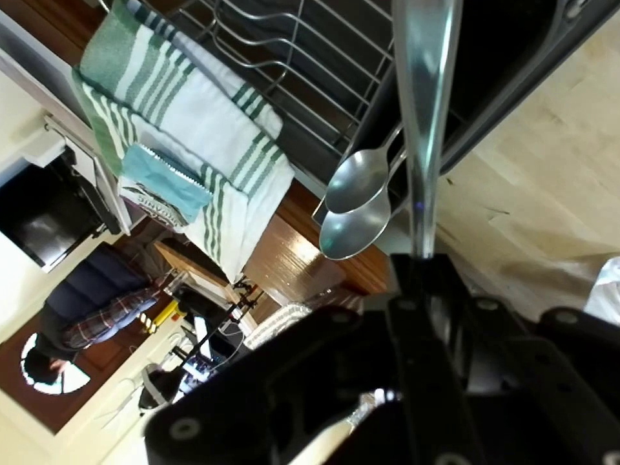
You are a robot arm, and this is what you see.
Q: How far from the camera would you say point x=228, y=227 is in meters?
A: 0.54 m
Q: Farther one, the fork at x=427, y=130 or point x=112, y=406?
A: point x=112, y=406
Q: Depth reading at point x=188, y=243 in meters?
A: 2.61 m
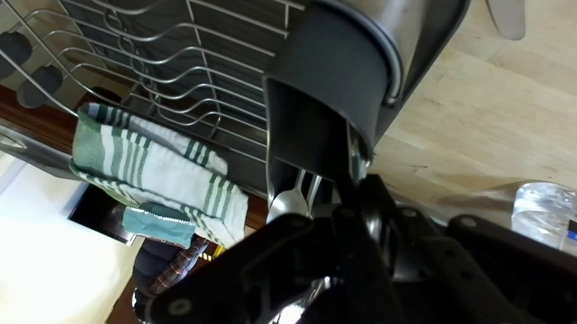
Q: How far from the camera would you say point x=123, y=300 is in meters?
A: 3.80 m
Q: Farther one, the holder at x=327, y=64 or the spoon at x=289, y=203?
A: the spoon
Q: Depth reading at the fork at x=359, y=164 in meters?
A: 0.17 m
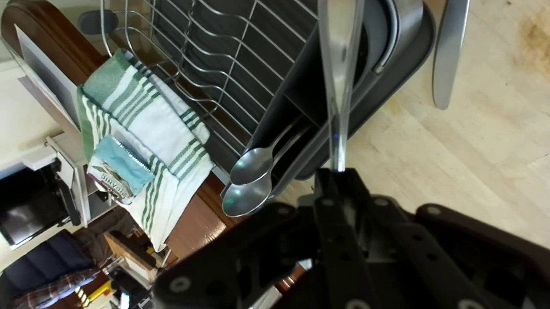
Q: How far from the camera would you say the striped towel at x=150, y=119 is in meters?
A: 0.46 m
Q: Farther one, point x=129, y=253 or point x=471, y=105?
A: point x=129, y=253
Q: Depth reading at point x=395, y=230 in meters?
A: 0.10 m
